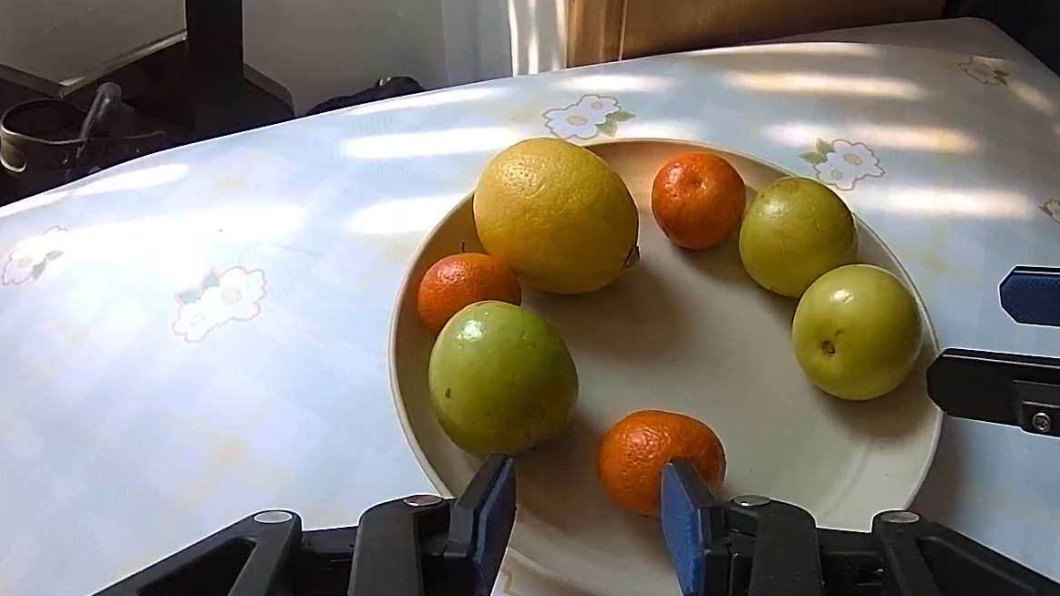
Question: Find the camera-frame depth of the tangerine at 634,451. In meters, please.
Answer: 0.184 m

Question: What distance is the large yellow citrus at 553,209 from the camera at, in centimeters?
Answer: 22.8 cm

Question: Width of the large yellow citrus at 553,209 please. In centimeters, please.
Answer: 6.0 cm

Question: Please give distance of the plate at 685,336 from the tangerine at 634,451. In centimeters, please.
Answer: 8.1 cm

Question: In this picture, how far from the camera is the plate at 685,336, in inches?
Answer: 10.1 in

